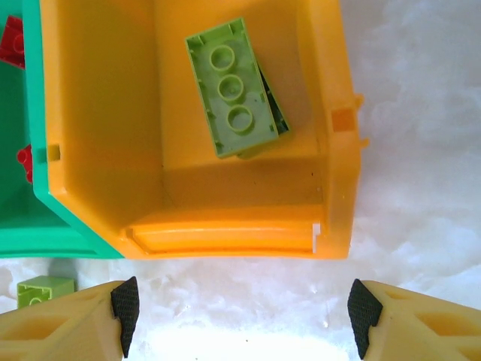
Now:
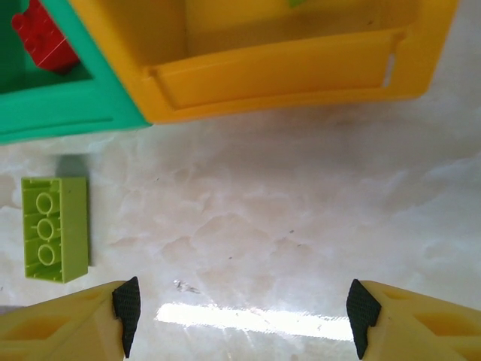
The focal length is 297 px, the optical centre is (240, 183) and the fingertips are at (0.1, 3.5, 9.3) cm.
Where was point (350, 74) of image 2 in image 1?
[286, 243]
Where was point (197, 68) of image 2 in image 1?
[165, 232]
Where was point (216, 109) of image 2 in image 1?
[183, 254]
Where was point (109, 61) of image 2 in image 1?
[91, 227]
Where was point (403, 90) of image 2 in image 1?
[330, 254]
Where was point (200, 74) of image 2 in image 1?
[167, 235]
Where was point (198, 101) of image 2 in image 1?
[167, 248]
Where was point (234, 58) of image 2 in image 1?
[193, 228]
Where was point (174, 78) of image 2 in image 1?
[147, 236]
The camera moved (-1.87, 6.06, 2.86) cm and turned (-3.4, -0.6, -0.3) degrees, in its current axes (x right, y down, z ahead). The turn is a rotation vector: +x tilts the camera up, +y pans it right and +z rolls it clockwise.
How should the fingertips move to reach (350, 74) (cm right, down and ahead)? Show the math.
Same point in image 1: (286, 243)
Lens distortion: small
Corrected for the turn = (286, 243) rotated by (3.4, 0.6, 0.3) degrees = (288, 225)
Parallax in y = 225 - 74 = 151 px
Pixels from centre = 225 - 183 = 42 px
Depth = (focal length · move down - pixels from centre · move ahead) / parallax = (297 · 6.06 - 42 · 2.86) / 151 = (1799.82 - 120.12) / 151 = 1679.7 / 151 = 11.1 cm
Right of the camera = (x - centre x) · depth / focal length = (350 - 240) · 11.1 / 297 = 4.1 cm
Down from the camera = (y - centre y) · depth / focal length = (74 - 183) · 11.1 / 297 = -4.1 cm
Offset = (right, down, depth) - fingertips = (4.1, -4.1, 11.1) - (0.1, 3.5, 9.3) = (4.0, -7.6, 1.8) cm
If I closed now, would that point be between the fingertips? no
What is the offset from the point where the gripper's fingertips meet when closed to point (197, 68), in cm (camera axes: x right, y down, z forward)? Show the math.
Same point in image 1: (165, 232)
Lens distortion: small
Corrected for the turn = (165, 232) rotated by (3.4, 0.6, 0.3) degrees = (169, 214)
Parallax in y = 214 - 68 = 146 px
Pixels from centre = 214 - 183 = 31 px
Depth = (focal length · move down - pixels from centre · move ahead) / parallax = (297 · 6.06 - 31 · 2.86) / 146 = (1799.82 - 88.66) / 146 = 1711.16 / 146 = 11.7 cm
Right of the camera = (x - centre x) · depth / focal length = (197 - 240) · 11.7 / 297 = -1.7 cm
Down from the camera = (y - centre y) · depth / focal length = (68 - 183) · 11.7 / 297 = -4.5 cm
Offset = (right, down, depth) - fingertips = (-1.7, -4.5, 11.7) - (0.1, 3.5, 9.3) = (-1.8, -8.0, 2.4) cm
If I closed now, would that point be between the fingertips? no
